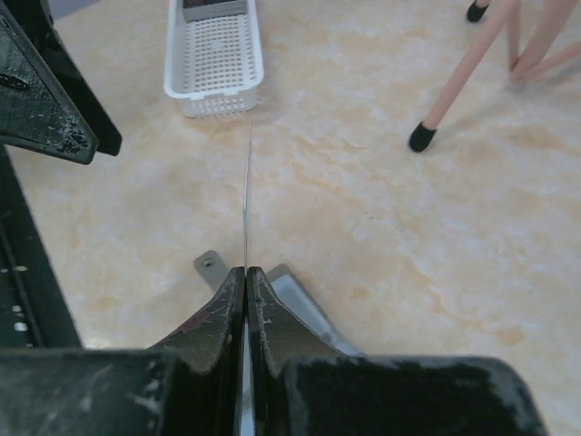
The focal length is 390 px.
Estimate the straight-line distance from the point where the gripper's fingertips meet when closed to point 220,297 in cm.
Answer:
4.1

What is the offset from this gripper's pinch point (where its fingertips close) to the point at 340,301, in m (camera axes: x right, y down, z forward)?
(0.056, 0.045, 0.172)

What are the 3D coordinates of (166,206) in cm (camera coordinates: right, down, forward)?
(-12.1, -1.1, 37.3)

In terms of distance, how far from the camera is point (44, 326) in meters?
0.315

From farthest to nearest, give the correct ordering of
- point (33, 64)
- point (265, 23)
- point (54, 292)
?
point (265, 23), point (54, 292), point (33, 64)

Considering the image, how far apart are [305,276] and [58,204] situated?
0.850 ft

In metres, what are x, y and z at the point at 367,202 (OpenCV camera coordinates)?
(0.070, -0.015, 0.369)

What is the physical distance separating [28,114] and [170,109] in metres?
0.311

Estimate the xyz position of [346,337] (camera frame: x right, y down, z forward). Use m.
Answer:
(0.042, 0.092, 0.305)

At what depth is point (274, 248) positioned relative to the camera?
13.65 inches

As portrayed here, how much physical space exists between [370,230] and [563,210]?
6.60 inches

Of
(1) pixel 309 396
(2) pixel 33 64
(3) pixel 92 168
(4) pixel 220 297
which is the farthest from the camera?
(3) pixel 92 168

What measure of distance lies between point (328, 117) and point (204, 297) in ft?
0.761

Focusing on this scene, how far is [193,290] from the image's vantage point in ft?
1.075

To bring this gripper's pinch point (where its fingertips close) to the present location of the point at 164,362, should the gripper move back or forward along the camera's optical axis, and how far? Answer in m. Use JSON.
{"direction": "back", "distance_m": 0.116}

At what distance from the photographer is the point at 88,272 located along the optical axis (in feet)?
1.109

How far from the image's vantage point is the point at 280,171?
1.284 ft

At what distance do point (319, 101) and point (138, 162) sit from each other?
0.208 metres

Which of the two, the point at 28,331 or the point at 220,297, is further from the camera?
the point at 28,331

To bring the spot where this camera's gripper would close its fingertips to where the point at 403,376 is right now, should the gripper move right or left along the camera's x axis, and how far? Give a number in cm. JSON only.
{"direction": "right", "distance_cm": 2.6}

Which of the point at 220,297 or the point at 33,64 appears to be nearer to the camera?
the point at 220,297

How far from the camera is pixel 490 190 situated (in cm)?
37.3

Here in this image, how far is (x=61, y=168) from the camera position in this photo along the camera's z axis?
403 millimetres

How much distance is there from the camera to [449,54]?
47.5 cm

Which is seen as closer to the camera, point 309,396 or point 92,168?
point 309,396

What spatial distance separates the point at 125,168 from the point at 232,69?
178mm

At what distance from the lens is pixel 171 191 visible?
0.383 meters
